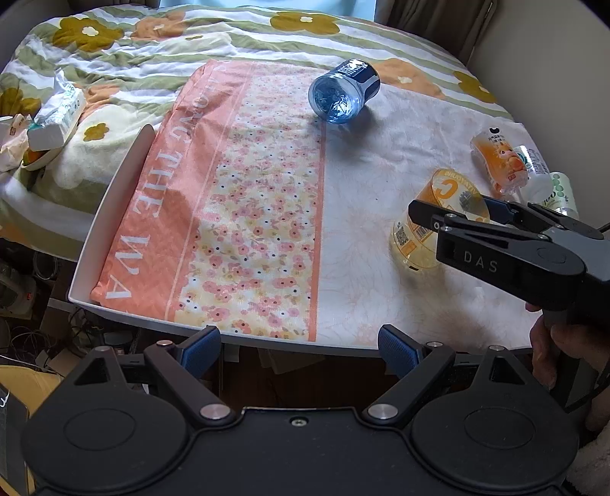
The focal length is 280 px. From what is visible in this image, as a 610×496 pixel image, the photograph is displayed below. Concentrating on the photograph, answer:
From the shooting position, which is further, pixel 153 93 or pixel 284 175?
pixel 153 93

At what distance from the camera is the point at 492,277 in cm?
11.9

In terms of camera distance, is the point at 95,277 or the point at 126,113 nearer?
the point at 95,277

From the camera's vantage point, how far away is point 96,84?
1.896 feet

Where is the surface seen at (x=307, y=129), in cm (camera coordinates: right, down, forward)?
(0.9, -15.5, 30.1)

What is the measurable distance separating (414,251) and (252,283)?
13.5cm

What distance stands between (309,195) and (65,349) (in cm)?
87.2

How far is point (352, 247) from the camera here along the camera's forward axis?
0.251 m

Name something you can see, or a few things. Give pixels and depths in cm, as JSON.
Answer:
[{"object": "white tray table", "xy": [114, 190], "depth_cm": 20.8}, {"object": "pink floral cloth", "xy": [236, 198], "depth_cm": 25.6}, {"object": "cup", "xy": [415, 245], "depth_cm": 21.7}]

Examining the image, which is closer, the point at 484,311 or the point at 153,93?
the point at 484,311

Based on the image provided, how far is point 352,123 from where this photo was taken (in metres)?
0.318

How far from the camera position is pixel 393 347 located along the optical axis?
0.407ft

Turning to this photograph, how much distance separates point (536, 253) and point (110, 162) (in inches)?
25.50

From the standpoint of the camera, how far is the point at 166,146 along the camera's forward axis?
25.9 centimetres

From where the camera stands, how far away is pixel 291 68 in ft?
1.172

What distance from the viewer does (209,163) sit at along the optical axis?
26.7 centimetres

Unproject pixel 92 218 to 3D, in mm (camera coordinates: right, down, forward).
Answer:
(-433, -98, 476)

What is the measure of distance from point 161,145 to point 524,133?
0.644 metres
